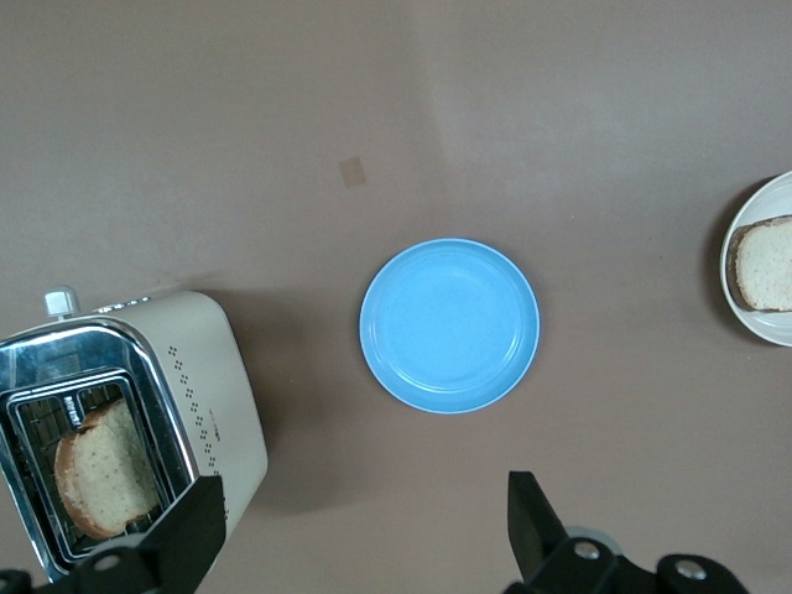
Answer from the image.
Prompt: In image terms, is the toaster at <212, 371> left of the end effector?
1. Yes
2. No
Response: 1

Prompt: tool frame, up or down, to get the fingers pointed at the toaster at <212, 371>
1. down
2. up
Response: 1

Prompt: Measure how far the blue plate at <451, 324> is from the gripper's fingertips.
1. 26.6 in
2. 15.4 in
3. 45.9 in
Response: 2

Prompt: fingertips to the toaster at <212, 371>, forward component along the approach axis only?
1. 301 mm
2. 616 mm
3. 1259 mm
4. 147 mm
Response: 1

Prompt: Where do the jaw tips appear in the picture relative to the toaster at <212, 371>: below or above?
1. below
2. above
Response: 1

